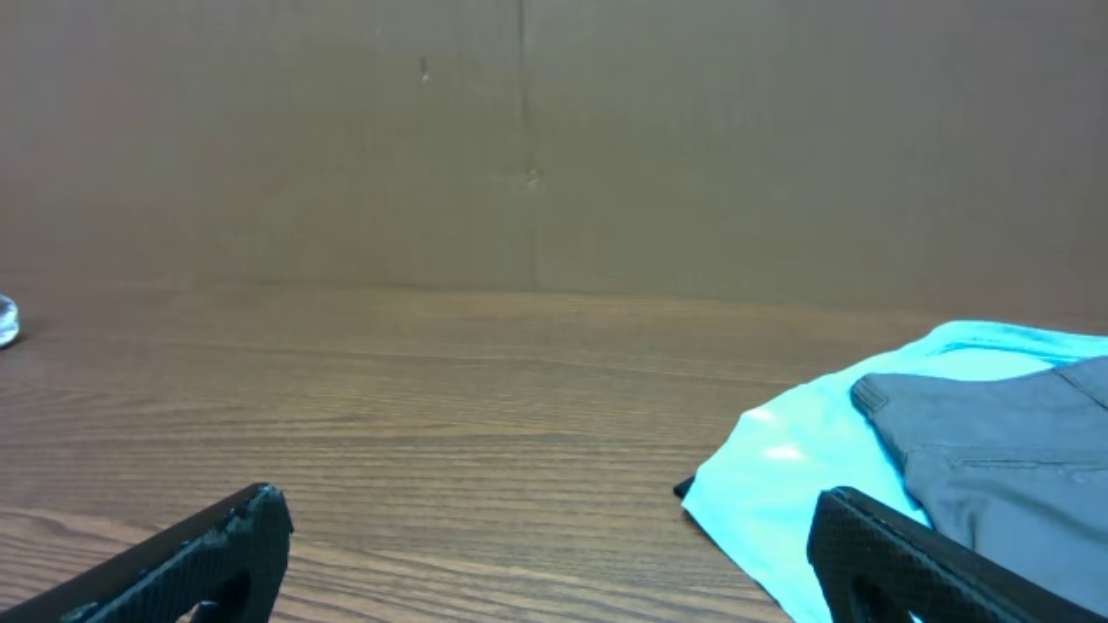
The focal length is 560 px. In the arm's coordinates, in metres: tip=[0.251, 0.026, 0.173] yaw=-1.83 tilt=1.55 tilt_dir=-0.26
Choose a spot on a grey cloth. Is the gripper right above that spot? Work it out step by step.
Grey cloth: pixel (998, 442)
Where the gripper would land: below the picture
Gap right in the picture ≈ 0.275 m
Gap up in the picture ≈ 0.206 m
Picture right, in the arm's axes = (cos(yaw), sin(yaw)) = (cos(-1.83), sin(-1.83)) = (-0.256, -0.967)
Picture up, in the arm's axes = (-sin(yaw), cos(yaw)) = (0.967, -0.256)
Move = gap right · picture right + gap up · picture up = 0.275 · (-0.256, -0.967) + 0.206 · (0.967, -0.256) = (0.129, -0.319) m
Goal = tip + move = (0.251, 0.026) + (0.129, -0.319) = (0.380, -0.293) m
Length of the move = √(0.129² + (-0.319)²) = 0.344 m
Lined up (within 0.02 m)? 0.344 ≥ 0.02, so no
